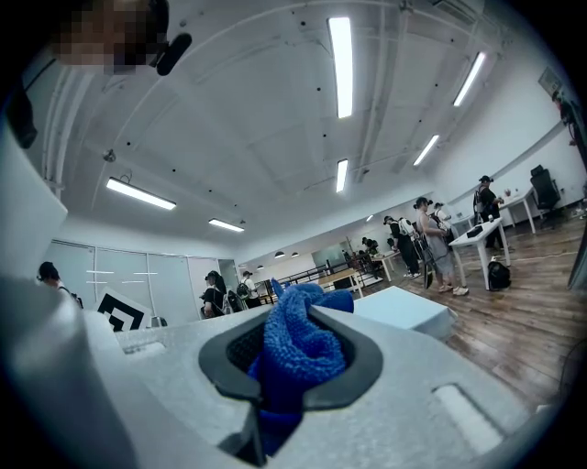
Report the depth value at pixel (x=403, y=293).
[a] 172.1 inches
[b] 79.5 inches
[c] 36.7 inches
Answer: [c]
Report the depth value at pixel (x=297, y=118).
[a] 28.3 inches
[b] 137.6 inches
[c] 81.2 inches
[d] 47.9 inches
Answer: [c]
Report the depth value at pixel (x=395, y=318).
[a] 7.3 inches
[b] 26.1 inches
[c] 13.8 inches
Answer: [b]
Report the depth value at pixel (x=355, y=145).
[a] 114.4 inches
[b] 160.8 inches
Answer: [a]
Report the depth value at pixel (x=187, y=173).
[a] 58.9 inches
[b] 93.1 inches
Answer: [b]
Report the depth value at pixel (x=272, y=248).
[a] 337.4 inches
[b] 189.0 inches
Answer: [b]
